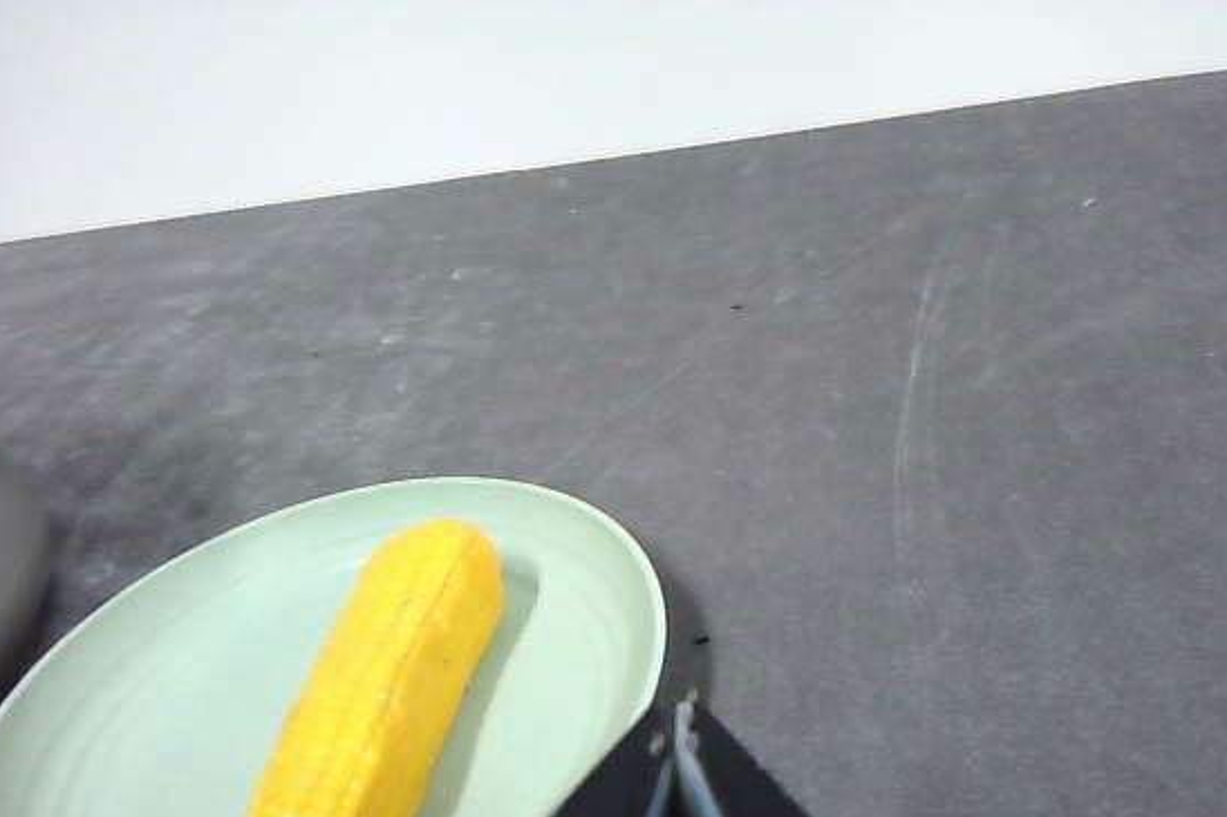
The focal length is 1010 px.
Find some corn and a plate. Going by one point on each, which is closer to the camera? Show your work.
Corn: pixel (368, 726), depth ≈ 25.3 cm
Plate: pixel (108, 777), depth ≈ 30.1 cm
Compare the depths: 25.3 < 30.1
Closer: corn
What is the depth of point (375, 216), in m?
0.73
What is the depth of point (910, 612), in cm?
31.1
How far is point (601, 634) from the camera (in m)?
0.31
